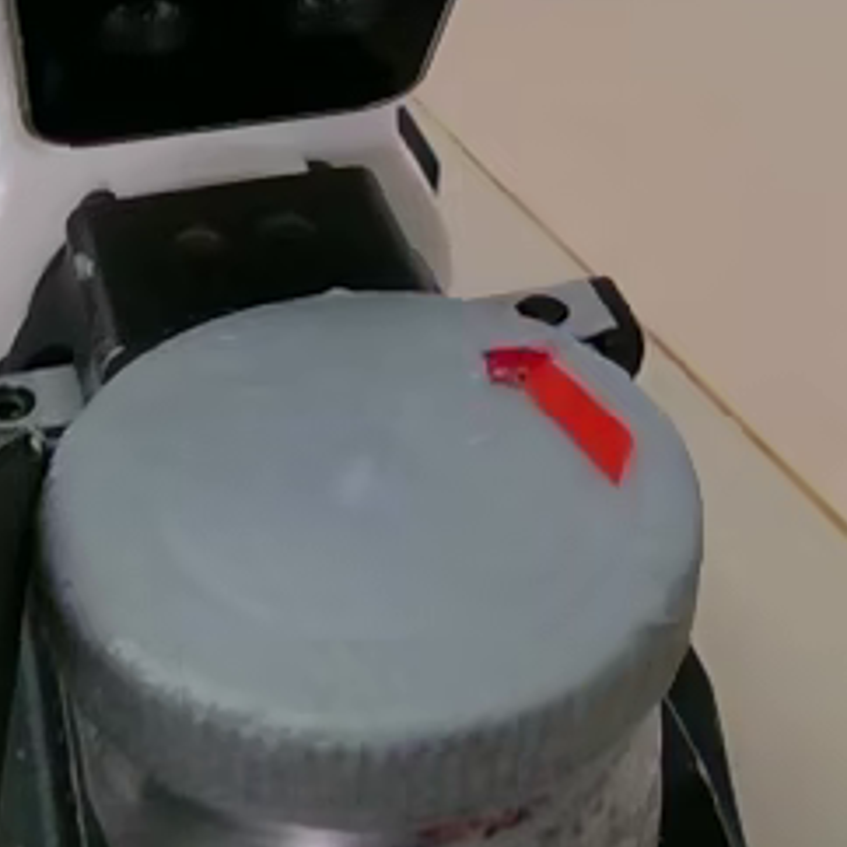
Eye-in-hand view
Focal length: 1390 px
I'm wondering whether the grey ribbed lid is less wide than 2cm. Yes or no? no
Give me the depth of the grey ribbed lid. 8.9cm
